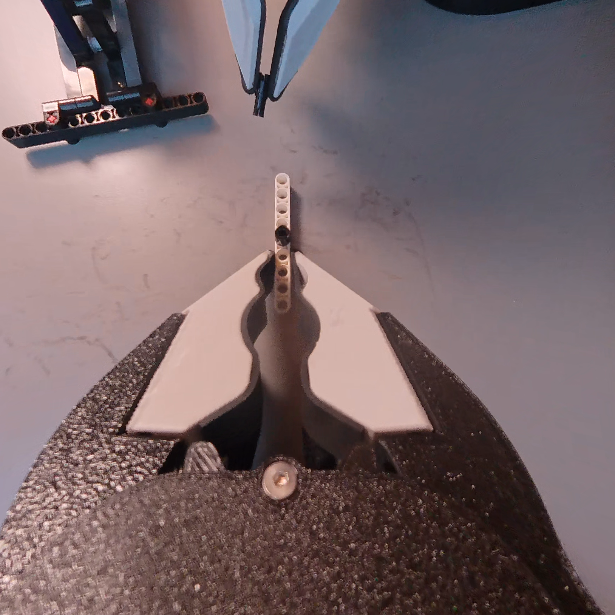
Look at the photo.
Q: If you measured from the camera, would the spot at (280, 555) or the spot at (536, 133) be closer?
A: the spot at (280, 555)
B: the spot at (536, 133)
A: A
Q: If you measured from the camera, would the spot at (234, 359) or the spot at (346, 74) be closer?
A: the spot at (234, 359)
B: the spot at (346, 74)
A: A
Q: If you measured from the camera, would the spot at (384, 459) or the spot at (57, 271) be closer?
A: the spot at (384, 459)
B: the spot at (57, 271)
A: A
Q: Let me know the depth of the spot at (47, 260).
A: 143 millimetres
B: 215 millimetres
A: A
